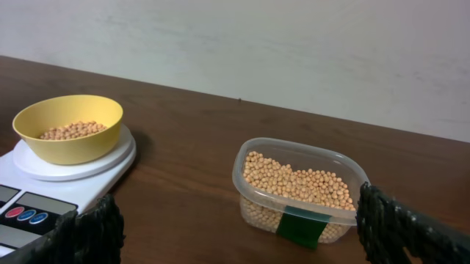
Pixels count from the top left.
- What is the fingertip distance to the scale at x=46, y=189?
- 11.1 inches
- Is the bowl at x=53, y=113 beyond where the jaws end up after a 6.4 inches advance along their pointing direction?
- Yes
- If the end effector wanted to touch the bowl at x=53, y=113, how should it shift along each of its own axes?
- Left: 9.9 inches, down: 1.7 inches, forward: 9.3 inches
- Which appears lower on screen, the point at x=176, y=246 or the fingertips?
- The point at x=176, y=246
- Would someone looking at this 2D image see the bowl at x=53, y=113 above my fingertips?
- Yes
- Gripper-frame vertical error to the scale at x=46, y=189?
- Down: 4.1 inches
